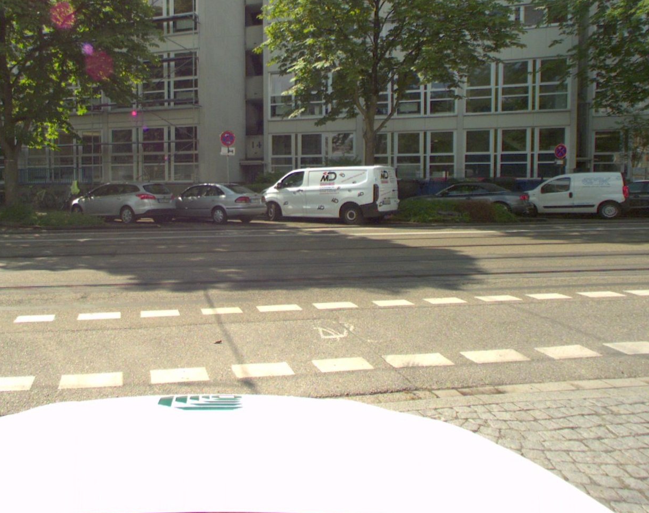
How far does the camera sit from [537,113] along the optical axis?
103 ft

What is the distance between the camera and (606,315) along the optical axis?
22.0ft

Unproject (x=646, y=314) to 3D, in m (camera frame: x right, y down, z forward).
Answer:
(3.40, 0.58, 6.90)

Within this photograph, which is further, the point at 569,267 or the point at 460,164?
the point at 460,164

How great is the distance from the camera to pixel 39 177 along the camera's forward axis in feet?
79.0

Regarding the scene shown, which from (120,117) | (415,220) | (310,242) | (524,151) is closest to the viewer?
(310,242)

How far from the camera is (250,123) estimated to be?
3524 centimetres

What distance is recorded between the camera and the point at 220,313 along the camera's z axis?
235 inches

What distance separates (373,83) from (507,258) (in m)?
11.3

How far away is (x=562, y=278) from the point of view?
28.7 feet

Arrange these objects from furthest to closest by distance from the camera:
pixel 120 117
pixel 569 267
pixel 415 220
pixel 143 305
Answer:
pixel 120 117 → pixel 415 220 → pixel 569 267 → pixel 143 305

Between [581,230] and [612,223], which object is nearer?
[581,230]

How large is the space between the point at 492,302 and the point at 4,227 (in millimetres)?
14161

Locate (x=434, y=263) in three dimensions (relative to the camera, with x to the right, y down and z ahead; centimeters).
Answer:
(178, 8, 984)

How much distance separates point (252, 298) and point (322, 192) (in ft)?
38.5

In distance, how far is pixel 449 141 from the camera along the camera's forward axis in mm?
36143

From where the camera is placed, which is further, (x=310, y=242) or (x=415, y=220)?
(x=415, y=220)

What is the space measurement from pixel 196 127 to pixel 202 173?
2.27m

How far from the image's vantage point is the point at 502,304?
22.9ft

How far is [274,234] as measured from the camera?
13952 mm

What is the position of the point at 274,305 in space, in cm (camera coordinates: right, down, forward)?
(-66, 59, 640)

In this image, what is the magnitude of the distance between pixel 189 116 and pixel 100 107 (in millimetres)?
5067

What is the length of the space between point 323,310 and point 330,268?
2.74 m
